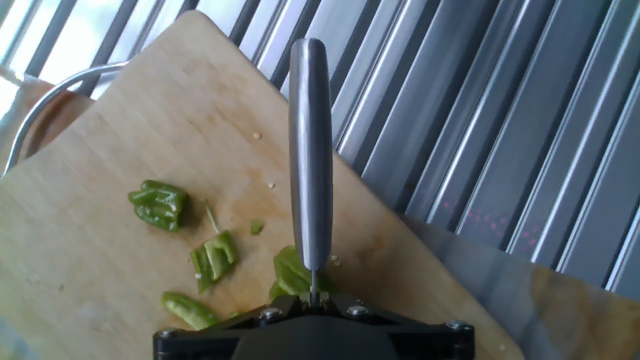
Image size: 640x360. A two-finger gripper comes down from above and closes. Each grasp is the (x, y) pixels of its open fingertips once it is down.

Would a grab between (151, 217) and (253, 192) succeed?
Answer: No

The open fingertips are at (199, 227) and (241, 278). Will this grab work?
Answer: Yes

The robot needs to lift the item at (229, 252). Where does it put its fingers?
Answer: [[163, 268], [265, 250]]

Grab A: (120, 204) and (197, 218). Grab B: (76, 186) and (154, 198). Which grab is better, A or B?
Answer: A

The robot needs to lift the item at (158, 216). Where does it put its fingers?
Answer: [[119, 190], [201, 217]]

